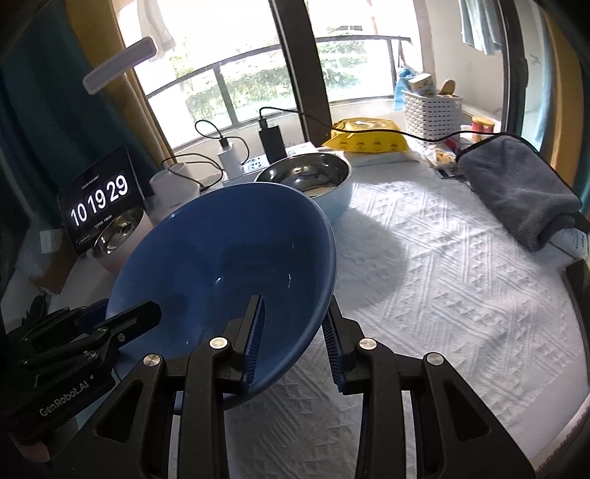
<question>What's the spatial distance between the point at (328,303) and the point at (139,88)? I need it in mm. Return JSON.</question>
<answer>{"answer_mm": 517}</answer>
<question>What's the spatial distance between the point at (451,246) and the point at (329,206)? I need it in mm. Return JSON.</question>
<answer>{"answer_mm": 148}</answer>
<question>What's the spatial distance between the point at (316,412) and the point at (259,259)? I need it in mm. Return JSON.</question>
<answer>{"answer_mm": 138}</answer>
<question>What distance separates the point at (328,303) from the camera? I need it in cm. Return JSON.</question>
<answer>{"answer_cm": 9.0}</answer>
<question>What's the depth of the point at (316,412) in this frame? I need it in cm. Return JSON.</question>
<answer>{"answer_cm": 13.8}</answer>
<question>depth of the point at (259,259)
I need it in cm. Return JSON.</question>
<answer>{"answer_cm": 19.6}</answer>
